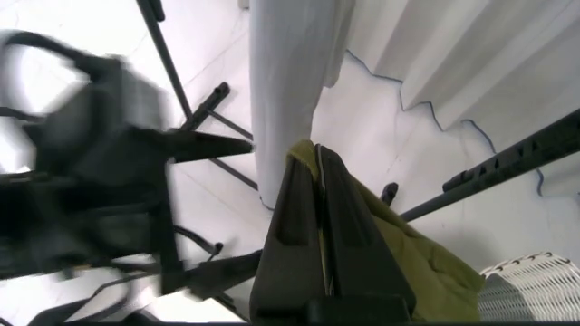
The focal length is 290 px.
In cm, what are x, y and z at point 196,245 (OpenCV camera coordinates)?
(-28.2, 26.0, 91.1)

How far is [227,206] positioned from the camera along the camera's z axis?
971mm

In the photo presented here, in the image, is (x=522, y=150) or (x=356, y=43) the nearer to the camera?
(x=522, y=150)

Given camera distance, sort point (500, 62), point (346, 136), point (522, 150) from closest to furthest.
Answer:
point (522, 150), point (500, 62), point (346, 136)

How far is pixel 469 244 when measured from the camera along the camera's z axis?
99.8 cm

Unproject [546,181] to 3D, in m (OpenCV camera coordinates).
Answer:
(0.974, 0.074, 1.089)

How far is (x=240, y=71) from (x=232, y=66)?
0.138ft

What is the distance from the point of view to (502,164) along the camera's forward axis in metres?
0.433

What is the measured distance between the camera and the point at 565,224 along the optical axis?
1.065 m

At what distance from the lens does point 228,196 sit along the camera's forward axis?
98.6 cm

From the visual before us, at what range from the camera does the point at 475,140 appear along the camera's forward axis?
1.158 m

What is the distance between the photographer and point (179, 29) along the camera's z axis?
48.93 inches

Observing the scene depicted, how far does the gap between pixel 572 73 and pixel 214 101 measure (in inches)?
43.59

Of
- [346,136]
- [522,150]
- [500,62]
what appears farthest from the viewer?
[346,136]

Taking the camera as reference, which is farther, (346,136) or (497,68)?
(346,136)

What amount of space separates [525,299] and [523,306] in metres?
0.019

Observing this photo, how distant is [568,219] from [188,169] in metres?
1.398

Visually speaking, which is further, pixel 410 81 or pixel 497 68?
pixel 410 81

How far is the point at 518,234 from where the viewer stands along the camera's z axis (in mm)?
1029

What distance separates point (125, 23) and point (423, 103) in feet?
4.229

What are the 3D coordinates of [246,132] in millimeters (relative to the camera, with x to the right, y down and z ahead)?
(-149, -107, 1073)

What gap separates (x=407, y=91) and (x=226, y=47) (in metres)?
0.759

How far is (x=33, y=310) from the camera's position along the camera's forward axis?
2.605 ft
